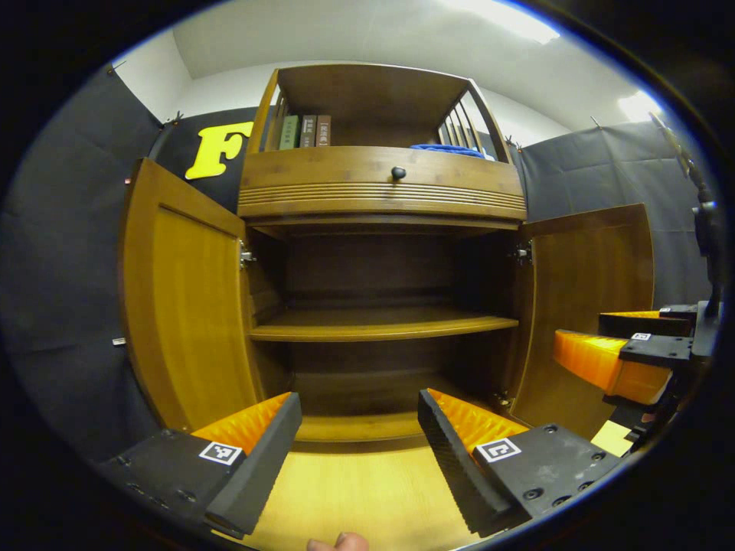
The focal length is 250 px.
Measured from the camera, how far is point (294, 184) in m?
0.39

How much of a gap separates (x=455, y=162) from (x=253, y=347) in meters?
0.57

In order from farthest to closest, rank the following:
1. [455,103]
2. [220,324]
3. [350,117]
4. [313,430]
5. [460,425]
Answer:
[350,117] > [455,103] > [313,430] > [220,324] > [460,425]

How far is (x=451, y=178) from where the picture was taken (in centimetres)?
41.7

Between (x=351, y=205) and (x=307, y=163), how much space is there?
0.13 metres

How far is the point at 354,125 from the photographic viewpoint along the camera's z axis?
797mm

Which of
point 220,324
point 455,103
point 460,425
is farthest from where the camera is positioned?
point 455,103

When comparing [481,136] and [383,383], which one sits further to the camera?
[481,136]

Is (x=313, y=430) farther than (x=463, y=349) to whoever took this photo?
No

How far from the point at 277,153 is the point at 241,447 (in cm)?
49.1

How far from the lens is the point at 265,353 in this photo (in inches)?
18.72

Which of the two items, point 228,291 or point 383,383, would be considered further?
point 383,383

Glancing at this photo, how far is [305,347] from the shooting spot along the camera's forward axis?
30.64 inches

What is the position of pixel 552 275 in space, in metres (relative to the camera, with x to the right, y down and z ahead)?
(0.324, -0.001, 0.339)

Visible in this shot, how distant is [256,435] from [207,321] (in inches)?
8.31

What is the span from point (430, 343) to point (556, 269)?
587 millimetres

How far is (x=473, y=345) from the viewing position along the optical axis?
66.1 cm

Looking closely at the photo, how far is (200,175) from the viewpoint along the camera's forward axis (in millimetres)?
735

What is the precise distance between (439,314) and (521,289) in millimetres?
209

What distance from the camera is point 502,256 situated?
0.51 meters

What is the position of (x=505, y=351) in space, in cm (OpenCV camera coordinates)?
(32.1, 19.7, 47.6)

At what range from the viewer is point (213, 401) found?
21.3 cm

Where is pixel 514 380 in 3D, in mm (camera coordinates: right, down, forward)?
(325, 257, 418)
